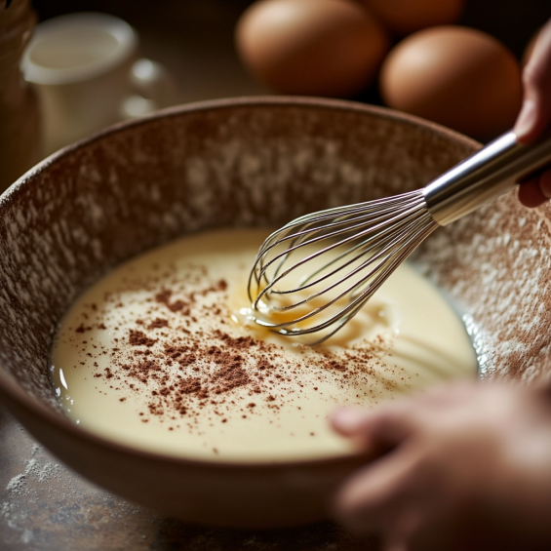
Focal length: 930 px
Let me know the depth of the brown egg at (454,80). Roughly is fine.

about 0.35 metres

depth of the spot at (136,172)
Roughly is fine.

about 0.31 metres

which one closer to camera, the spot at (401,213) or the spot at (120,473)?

the spot at (120,473)

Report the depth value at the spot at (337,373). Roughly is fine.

about 0.27 metres

